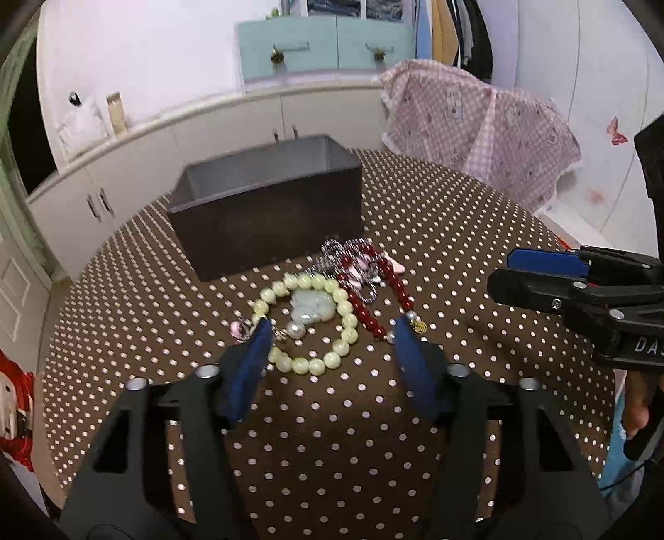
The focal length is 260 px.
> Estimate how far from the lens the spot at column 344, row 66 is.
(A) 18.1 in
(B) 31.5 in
(B) 31.5 in
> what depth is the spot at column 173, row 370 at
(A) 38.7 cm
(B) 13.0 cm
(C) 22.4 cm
(B) 13.0 cm
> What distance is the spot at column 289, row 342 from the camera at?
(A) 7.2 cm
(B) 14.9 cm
(B) 14.9 cm
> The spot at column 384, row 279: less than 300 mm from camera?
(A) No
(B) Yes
(B) Yes
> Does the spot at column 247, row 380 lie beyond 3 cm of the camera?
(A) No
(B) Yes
(B) Yes
